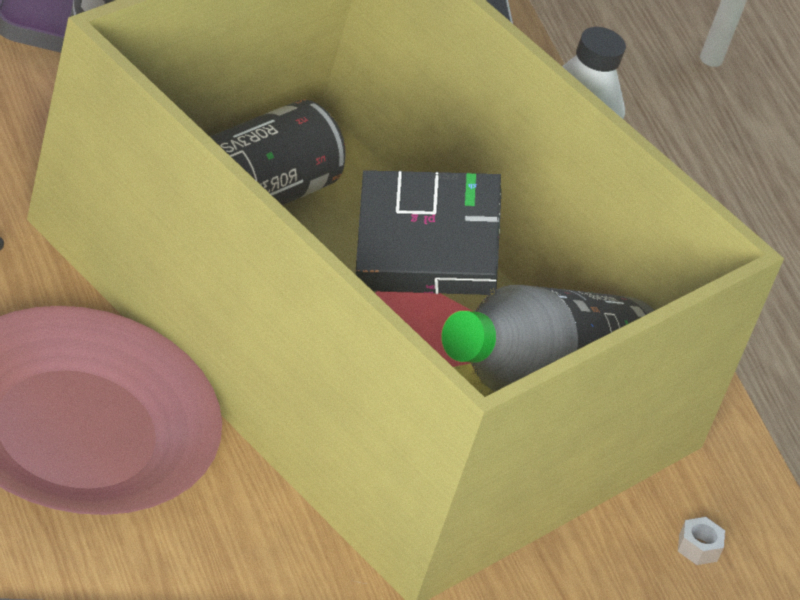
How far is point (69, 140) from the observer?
194.9 cm

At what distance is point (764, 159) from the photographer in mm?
3622

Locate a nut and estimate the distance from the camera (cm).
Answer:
(705, 534), 194.6 cm

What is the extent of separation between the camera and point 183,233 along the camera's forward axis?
74.51 inches

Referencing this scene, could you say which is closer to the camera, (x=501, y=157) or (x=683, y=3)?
(x=501, y=157)

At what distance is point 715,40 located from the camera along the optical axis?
12.151ft

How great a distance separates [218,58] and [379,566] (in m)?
0.375

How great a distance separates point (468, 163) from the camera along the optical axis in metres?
2.069

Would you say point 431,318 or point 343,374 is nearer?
point 343,374

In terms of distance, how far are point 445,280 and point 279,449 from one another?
149mm

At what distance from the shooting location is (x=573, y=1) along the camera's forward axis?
3757mm

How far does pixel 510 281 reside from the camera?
2078mm

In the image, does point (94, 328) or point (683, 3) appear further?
point (683, 3)

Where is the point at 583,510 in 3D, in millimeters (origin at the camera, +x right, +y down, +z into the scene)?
(114, 131, 1939)

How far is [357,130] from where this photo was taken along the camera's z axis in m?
2.143

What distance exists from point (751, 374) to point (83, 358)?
5.029 feet

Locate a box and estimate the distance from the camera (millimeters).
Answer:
(429,232), 1862 millimeters

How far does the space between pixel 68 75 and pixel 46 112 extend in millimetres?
176

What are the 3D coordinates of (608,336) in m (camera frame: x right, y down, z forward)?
(0.121, 0.021, 1.809)
